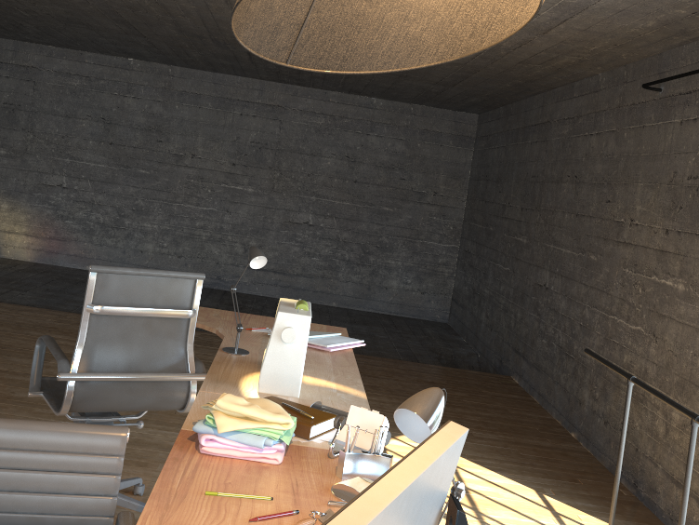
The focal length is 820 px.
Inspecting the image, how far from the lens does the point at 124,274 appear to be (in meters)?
3.01

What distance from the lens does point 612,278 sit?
5.31m

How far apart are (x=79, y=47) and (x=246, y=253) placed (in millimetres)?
3133

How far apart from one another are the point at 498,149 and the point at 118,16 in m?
4.22

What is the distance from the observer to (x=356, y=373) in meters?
3.18

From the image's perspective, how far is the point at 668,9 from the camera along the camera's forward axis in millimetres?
3896

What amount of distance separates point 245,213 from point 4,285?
2923 millimetres

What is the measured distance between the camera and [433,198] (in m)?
10.1

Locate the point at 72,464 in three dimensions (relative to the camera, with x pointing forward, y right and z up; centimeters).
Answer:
(176, -57, -41)

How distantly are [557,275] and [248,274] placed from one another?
4.65 metres

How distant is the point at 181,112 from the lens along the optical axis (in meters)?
9.82

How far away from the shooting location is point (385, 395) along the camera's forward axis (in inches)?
236

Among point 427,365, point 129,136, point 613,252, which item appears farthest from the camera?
point 129,136

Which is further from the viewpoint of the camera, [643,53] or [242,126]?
[242,126]

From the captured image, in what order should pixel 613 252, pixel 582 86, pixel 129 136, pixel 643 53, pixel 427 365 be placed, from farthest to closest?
pixel 129 136 > pixel 427 365 > pixel 582 86 > pixel 613 252 > pixel 643 53

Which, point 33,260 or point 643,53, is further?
point 33,260

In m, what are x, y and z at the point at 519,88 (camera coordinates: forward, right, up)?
(7.32, 1.54, 1.57)

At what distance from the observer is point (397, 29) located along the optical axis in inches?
48.5

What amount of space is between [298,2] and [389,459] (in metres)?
1.25

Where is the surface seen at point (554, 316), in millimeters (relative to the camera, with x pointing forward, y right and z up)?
(6348, 1553, -396)

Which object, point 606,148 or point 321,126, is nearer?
point 606,148

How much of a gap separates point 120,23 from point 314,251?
13.1 ft

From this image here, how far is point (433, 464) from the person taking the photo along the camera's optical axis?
3.45ft
